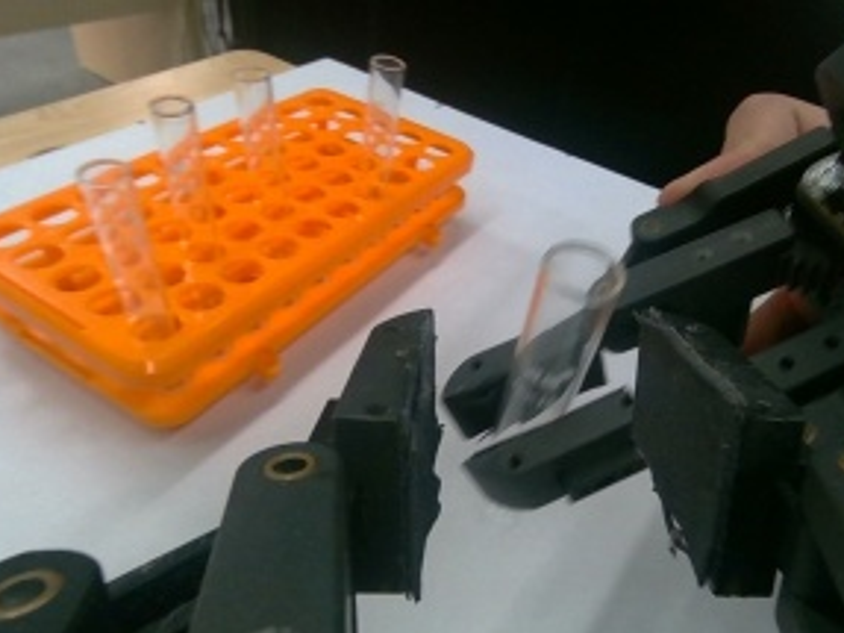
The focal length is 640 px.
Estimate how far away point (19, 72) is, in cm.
190.6
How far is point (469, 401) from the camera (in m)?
0.150
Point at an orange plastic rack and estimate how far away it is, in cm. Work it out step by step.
Position in the image: (310, 231)
Edge pixels: (28, 343), (468, 168)
Size in the image = sqrt((468 - 28)^2 + (343 - 168)^2) = 474 px
Physical size: about 23.7 cm
Depth = focal length * physical size / size in the image = 640 * 23.7 / 474 = 32.0 cm
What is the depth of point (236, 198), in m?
0.318
